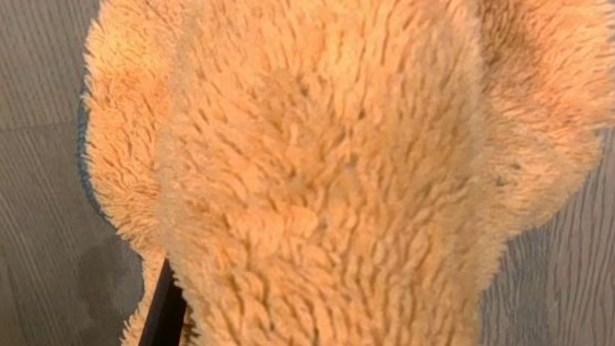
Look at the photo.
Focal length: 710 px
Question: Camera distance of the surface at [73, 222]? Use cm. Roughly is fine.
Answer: 47 cm

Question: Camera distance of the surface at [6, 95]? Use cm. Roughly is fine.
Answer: 44 cm

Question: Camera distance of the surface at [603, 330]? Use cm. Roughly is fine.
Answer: 56 cm

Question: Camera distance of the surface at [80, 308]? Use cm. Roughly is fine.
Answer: 49 cm

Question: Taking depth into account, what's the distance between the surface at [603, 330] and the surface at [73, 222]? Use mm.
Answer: 402 mm

